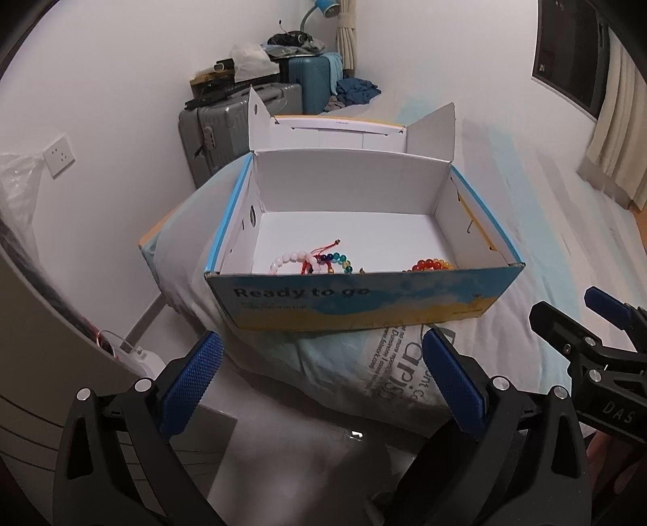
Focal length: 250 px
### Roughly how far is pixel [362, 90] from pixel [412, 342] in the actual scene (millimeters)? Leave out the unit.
1212

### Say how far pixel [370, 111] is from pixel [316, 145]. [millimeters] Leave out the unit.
611

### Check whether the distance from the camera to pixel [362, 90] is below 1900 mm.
yes

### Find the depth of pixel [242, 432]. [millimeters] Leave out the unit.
623

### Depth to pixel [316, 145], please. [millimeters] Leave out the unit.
547

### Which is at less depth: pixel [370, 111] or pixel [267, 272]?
pixel [267, 272]

